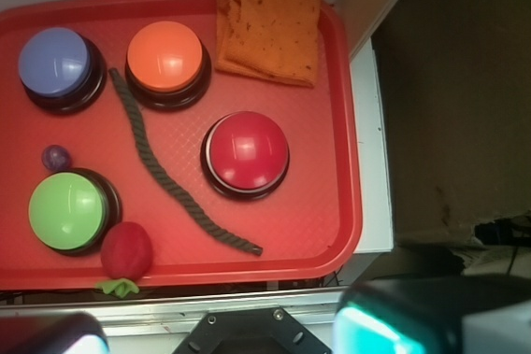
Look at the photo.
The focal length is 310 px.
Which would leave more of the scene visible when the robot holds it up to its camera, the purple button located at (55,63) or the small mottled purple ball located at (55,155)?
the small mottled purple ball

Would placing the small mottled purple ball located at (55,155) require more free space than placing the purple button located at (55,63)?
no

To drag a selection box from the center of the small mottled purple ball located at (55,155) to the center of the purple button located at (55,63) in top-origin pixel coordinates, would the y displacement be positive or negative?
negative

